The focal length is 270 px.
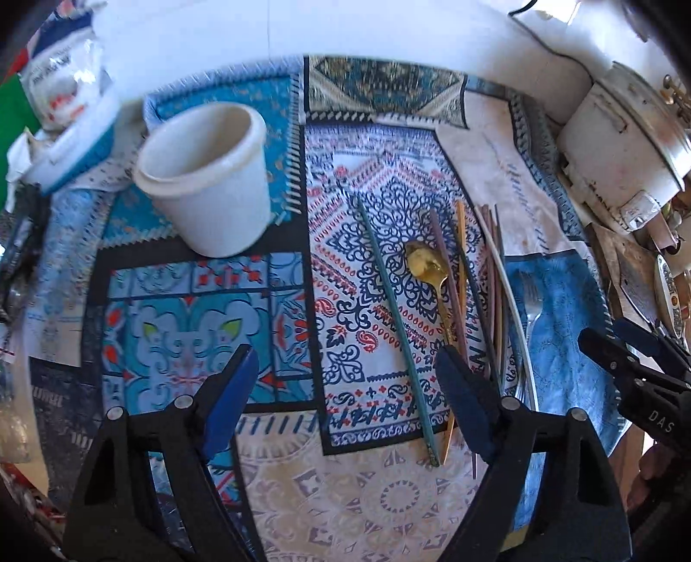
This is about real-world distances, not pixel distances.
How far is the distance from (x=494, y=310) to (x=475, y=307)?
0.018 metres

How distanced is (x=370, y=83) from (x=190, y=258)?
32.6 centimetres

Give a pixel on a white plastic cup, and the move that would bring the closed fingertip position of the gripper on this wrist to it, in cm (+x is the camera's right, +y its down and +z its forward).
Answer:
(207, 172), offset (-7.4, -9.1, -1.0)

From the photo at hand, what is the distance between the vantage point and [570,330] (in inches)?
8.31

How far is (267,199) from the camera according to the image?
0.203 metres

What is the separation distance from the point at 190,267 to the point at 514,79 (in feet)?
1.765

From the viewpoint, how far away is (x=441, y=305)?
201 millimetres

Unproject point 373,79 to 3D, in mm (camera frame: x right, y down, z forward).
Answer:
(39, -280, 298)

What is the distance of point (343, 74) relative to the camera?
0.287 meters

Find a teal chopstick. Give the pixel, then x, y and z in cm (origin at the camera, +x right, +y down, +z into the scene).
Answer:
[397, 328], at (3.9, 3.7, 19.4)

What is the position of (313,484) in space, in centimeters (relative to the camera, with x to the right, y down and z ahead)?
(-2.3, 14.4, 14.3)

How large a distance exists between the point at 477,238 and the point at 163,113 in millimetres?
437

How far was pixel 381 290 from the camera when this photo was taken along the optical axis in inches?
8.16

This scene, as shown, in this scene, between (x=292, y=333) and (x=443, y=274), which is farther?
(x=443, y=274)

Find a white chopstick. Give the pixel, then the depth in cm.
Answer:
(510, 294), 20.5 cm

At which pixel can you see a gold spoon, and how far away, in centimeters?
(426,263), 21.7 centimeters

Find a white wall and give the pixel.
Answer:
[345,26]

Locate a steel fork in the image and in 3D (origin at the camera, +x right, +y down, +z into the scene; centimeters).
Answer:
[533,311], at (17.5, 3.1, 20.2)

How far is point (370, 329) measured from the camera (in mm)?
193

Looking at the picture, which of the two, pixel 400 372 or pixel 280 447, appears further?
pixel 400 372

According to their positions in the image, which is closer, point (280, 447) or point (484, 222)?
point (280, 447)

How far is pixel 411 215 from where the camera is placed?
241mm

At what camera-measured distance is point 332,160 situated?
10.11 inches
